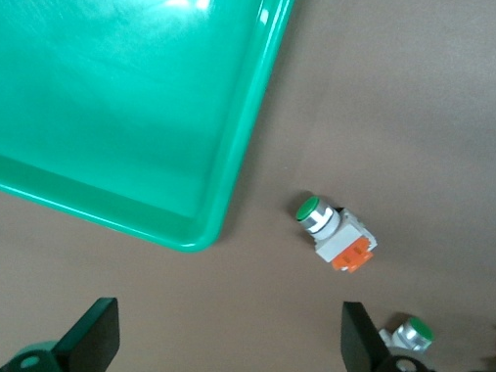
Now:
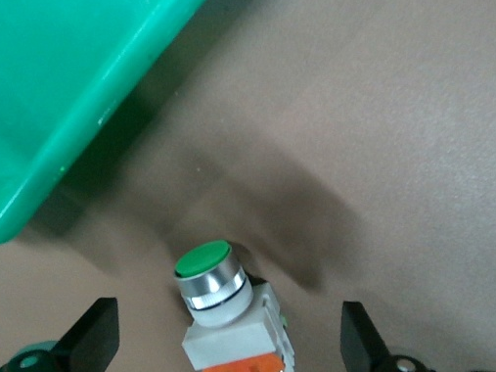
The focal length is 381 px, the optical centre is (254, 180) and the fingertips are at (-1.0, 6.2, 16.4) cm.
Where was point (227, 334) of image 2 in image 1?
[335, 238]
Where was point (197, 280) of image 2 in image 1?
[309, 219]
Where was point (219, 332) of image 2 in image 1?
[331, 239]
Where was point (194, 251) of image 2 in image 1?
[302, 206]
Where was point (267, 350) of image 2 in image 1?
[358, 236]
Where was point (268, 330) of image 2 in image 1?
[354, 227]
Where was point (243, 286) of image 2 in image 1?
[333, 213]
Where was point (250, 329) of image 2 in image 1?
[345, 230]
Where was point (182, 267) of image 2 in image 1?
[299, 216]
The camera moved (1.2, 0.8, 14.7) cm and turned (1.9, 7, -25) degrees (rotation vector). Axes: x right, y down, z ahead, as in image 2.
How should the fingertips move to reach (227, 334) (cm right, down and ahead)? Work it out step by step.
Match in image 1: (335, 238)
Lens distortion: small
Without the rotation = (335, 238) rotated by (-1.9, -7, 25) degrees = (255, 268)
Shift in y = 268 − 334 = -66 px
Pixels from centre = 268 − 180 = 88 px
Depth = (focal length × move down − pixels from centre × move ahead) / shift = (381 × 0.8 − 88 × 14.7) / (-66) = (304.8 − 1293.6) / (-66) = -988.8 / (-66) = 15.0 cm
Right of the camera = (x − centre x) × depth / focal length = (227 − 254) × 15.0 / 381 = -1.1 cm
Down from the camera = (y − centre y) × depth / focal length = (334 − 180) × 15.0 / 381 = 6.1 cm
Offset = (right, down, depth) − fingertips = (-1.1, 6.1, 15.0) − (-1.0, 6.2, 16.4) = (-0.1, -0.1, -1.4) cm
Between the fingers? yes
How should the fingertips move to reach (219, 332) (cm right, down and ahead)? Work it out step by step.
Match in image 1: (331, 239)
Lens distortion: small
Without the rotation = (331, 239) rotated by (-1.9, -7, 25) degrees = (251, 268)
Shift in y = 268 − 332 = -64 px
Pixels from centre = 268 − 180 = 88 px
Depth = (focal length × move down − pixels from centre × move ahead) / shift = (381 × 0.8 − 88 × 14.7) / (-64) = (304.8 − 1293.6) / (-64) = -988.8 / (-64) = 15.4 cm
Right of the camera = (x − centre x) × depth / focal length = (219 − 254) × 15.4 / 381 = -1.4 cm
Down from the camera = (y − centre y) × depth / focal length = (332 − 180) × 15.4 / 381 = 6.1 cm
Offset = (right, down, depth) − fingertips = (-1.4, 6.1, 15.4) − (-1.0, 6.2, 16.4) = (-0.4, -0.1, -1.0) cm
Between the fingers? yes
